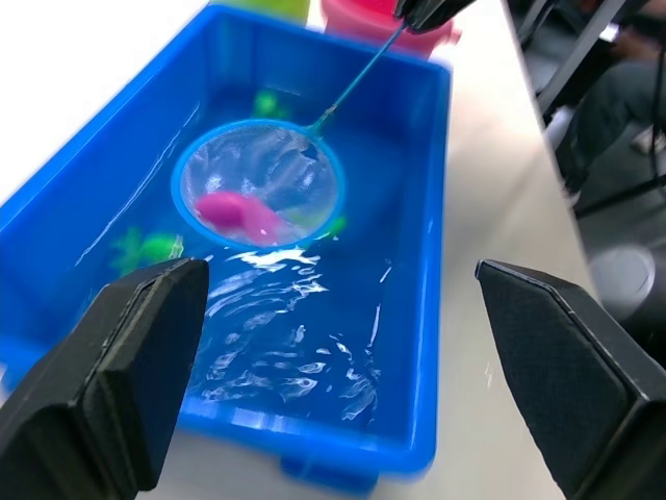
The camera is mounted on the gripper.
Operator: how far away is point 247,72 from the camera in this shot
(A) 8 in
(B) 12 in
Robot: (B)
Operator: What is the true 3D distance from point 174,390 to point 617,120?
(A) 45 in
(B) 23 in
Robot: (A)
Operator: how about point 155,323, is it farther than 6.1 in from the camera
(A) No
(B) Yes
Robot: (A)
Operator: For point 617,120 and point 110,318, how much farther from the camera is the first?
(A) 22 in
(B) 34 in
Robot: (B)
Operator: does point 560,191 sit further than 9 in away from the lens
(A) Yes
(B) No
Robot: (A)
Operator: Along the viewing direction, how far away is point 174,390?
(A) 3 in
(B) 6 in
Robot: (A)
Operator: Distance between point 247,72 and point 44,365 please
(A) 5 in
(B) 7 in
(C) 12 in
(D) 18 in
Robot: (C)
